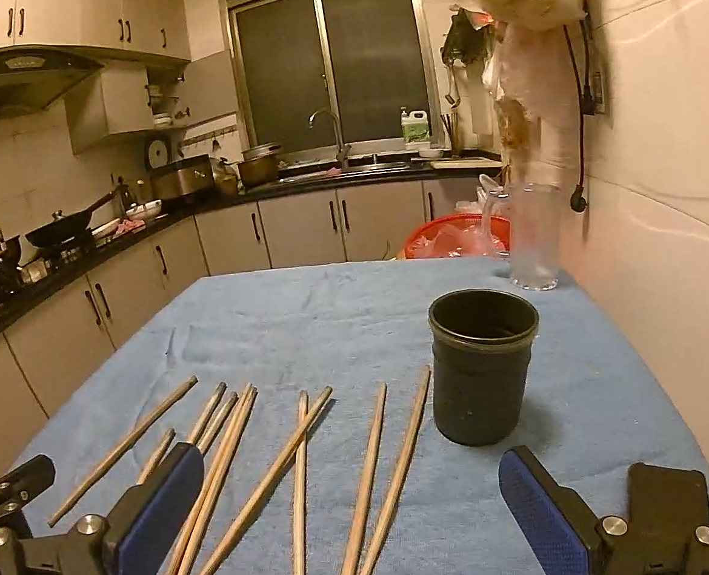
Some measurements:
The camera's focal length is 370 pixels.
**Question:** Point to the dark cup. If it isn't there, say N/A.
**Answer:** [482, 375]

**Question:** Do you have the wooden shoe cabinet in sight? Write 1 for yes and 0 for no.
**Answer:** 0

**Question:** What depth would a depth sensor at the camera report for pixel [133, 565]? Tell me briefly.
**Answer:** The z-distance from the camera to pixel [133, 565] is 0.05 m.

